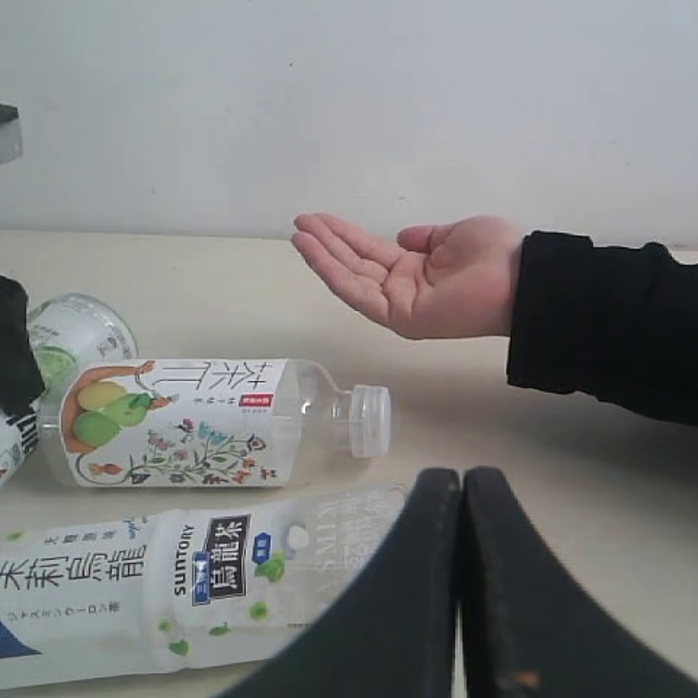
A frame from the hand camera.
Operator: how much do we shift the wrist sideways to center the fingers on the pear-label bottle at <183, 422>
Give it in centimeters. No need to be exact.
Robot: 14 cm left to line up with the pear-label bottle at <183, 422>.
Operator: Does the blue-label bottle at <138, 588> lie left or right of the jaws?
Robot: Left for the blue-label bottle at <138, 588>.
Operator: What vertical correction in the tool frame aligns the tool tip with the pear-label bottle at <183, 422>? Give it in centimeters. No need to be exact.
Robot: In the end effector's frame, the vertical correction needed to align with the pear-label bottle at <183, 422> is 11 cm down.
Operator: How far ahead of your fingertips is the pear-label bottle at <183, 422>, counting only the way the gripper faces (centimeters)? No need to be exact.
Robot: About 23 cm, forward only.
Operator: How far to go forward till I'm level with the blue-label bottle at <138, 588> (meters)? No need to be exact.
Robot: About 0.12 m.
